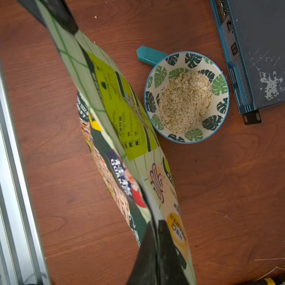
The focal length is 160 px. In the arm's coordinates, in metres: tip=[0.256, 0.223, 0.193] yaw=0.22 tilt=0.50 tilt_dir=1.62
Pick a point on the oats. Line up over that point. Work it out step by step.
Oats: at (184, 100)
Where the gripper would land: (150, 174)
Error right in the image ≈ 0.056 m
Error up in the image ≈ 0.118 m
Image right, in the arm's axes = (cos(yaw), sin(yaw)) = (cos(0.22), sin(0.22)) = (0.976, 0.218)
Image up, in the arm's axes = (-sin(yaw), cos(yaw)) = (-0.218, 0.976)
Move = error right × image right + error up × image up = 0.056 × (0.976, 0.218) + 0.118 × (-0.218, 0.976) = (0.029, 0.127) m
Goal = tip + move = (0.256, 0.223) + (0.029, 0.127) = (0.285, 0.350) m
Distance to move = √(0.029² + 0.127²) = 0.130 m
Lined up before the move (within 0.02 m)? 0.130 ≥ 0.02, so no
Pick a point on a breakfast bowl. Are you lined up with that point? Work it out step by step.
Breakfast bowl: at (218, 85)
Where the gripper would land: (150, 174)
Error right in the image ≈ 0.103 m
Error up in the image ≈ 0.135 m
Image right, in the arm's axes = (cos(yaw), sin(yaw)) = (cos(0.22), sin(0.22)) = (0.976, 0.218)
Image up, in the arm's axes = (-sin(yaw), cos(yaw)) = (-0.218, 0.976)
Move = error right × image right + error up × image up = 0.103 × (0.976, 0.218) + 0.135 × (-0.218, 0.976) = (0.071, 0.154) m
Goal = tip + move = (0.256, 0.223) + (0.071, 0.154) = (0.327, 0.377) m
Distance to move = √(0.071² + 0.154²) = 0.170 m
Lined up (within 0.02 m)? 0.170 ≥ 0.02, so no
